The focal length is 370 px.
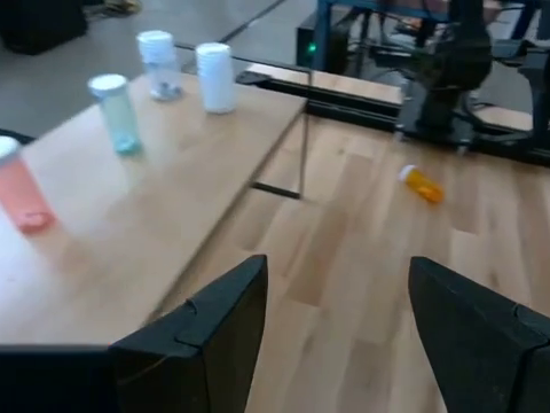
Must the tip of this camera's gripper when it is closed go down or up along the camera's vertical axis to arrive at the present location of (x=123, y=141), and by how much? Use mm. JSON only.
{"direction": "up", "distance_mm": 76}

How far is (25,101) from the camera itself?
2.377 metres

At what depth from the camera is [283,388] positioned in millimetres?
331

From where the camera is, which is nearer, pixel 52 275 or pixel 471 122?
pixel 52 275

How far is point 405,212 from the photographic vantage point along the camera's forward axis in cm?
48.9

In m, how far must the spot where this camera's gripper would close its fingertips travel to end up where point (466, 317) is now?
0.040

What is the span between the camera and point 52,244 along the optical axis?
0.867 feet

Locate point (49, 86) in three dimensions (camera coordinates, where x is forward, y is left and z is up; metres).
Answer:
(2.529, 1.439, 0.771)

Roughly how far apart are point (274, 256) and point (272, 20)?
3.613m

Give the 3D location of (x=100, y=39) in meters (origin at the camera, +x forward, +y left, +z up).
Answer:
(3.106, 1.386, 1.333)

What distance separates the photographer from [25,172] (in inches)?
9.77

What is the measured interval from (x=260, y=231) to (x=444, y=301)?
0.392 m

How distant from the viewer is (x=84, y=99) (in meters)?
2.419

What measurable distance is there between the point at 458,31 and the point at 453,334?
553 millimetres

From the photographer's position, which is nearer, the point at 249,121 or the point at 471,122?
the point at 249,121

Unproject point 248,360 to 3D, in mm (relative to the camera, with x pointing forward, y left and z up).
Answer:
(84, 6, -35)

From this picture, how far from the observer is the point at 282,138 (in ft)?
1.214

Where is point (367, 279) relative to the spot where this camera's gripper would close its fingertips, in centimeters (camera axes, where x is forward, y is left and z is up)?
(30.4, -8.4, -6.2)

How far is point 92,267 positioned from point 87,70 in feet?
9.517

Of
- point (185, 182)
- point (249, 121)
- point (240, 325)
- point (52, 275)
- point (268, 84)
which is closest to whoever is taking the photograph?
point (240, 325)

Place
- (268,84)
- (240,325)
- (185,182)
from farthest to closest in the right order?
1. (268,84)
2. (185,182)
3. (240,325)

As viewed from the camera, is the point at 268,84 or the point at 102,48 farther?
the point at 102,48

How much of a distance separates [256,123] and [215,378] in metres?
0.333

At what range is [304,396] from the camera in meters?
0.326

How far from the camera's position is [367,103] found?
0.670 metres

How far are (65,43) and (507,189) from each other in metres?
3.402

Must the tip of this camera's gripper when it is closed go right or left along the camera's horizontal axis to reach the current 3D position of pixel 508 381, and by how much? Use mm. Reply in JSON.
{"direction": "right", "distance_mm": 19}
